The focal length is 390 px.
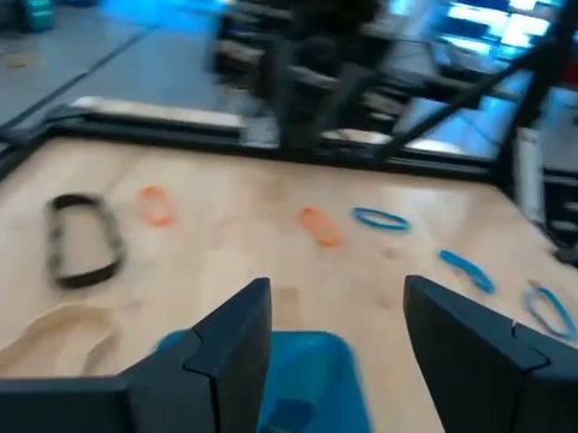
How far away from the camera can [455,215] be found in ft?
1.797

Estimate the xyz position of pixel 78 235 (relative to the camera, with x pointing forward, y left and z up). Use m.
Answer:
(0.400, 0.213, -0.019)

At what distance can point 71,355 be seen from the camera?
28.9 centimetres

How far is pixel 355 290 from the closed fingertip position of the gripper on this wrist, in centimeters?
29.2

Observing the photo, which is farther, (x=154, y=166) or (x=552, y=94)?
(x=552, y=94)

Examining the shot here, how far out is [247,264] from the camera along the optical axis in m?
0.400

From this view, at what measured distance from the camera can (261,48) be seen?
1.020 feet

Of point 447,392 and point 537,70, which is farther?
point 537,70

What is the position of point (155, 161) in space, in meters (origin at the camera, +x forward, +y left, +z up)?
(0.547, 0.185, 0.076)

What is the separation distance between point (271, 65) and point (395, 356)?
0.853ft

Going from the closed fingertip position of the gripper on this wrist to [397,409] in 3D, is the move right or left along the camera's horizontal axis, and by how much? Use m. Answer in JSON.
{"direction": "right", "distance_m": 0.069}

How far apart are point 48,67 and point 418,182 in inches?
141.55

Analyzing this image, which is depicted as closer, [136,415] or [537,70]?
[136,415]

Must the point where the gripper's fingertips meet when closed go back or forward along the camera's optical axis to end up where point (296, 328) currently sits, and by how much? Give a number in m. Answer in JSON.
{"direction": "forward", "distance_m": 0.231}

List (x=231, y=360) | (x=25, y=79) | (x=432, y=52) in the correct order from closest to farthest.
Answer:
(x=231, y=360)
(x=432, y=52)
(x=25, y=79)

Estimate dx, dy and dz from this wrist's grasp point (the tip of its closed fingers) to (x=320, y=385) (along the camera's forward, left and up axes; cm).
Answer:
(15.1, -0.8, -9.4)

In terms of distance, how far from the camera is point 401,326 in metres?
0.359

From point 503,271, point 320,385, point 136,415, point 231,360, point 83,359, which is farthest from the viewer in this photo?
point 503,271

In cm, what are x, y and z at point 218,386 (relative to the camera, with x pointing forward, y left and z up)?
(5.9, 1.1, -2.6)

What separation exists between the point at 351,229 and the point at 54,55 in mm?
3961

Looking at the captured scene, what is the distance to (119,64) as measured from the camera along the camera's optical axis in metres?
3.580

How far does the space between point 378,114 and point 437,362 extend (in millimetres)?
295

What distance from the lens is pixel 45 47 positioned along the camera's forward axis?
12.012 ft

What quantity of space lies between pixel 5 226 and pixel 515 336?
1.510ft

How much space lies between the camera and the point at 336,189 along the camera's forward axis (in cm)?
56.1

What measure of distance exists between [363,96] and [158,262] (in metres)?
0.246

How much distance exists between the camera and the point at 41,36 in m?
3.885
